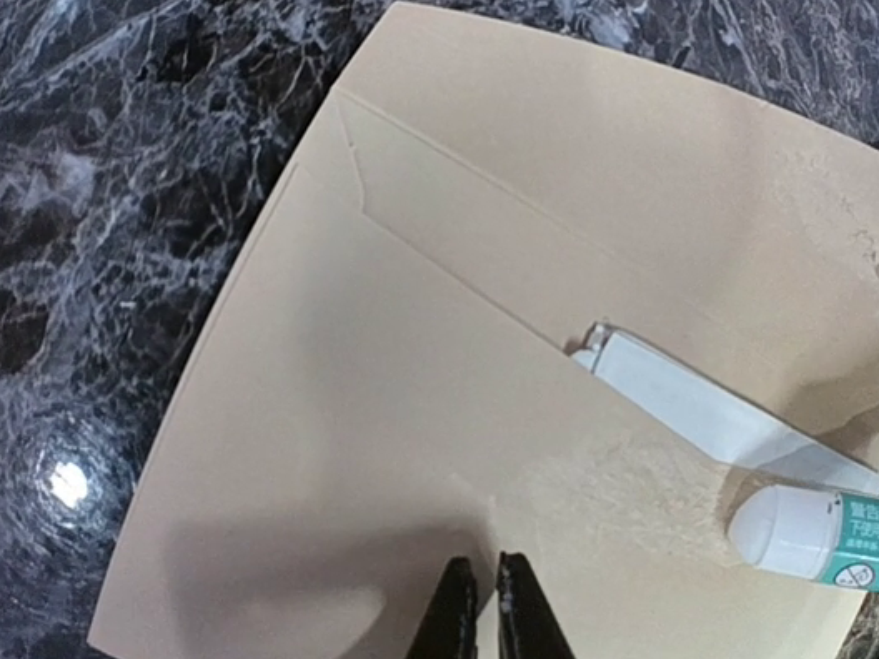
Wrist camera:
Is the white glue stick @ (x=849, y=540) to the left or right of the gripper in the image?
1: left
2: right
2

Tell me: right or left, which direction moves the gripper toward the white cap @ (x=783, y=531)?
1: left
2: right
2

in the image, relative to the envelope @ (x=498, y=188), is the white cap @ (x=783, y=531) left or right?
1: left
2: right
2

